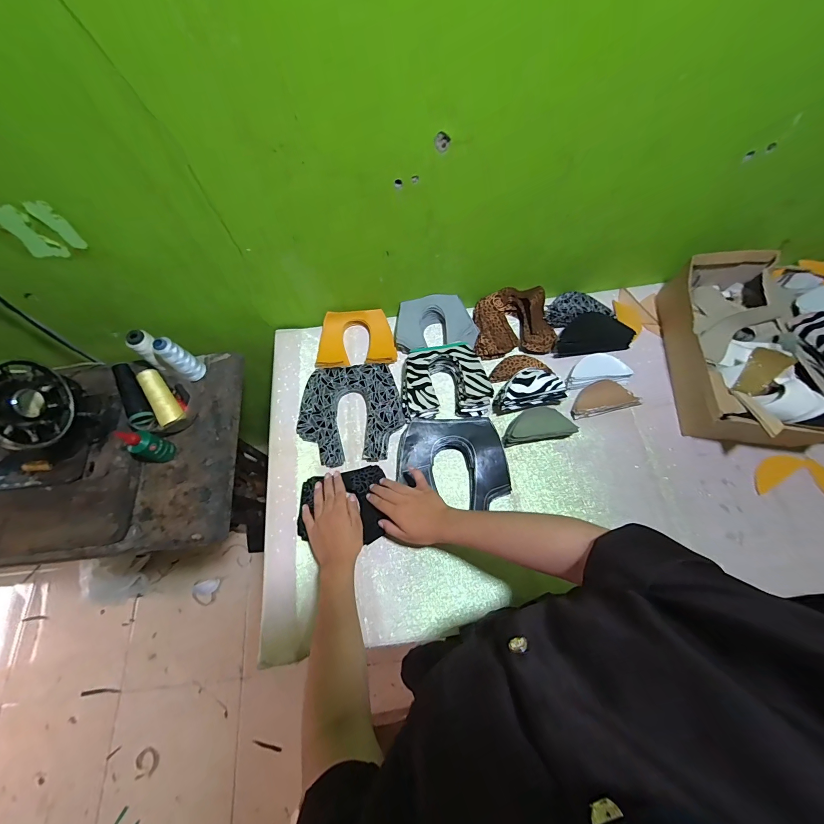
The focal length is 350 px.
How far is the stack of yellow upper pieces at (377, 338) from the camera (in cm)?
72.6
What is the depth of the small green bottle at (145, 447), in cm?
62.1
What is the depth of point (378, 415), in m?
0.65
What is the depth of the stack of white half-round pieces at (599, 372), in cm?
67.6
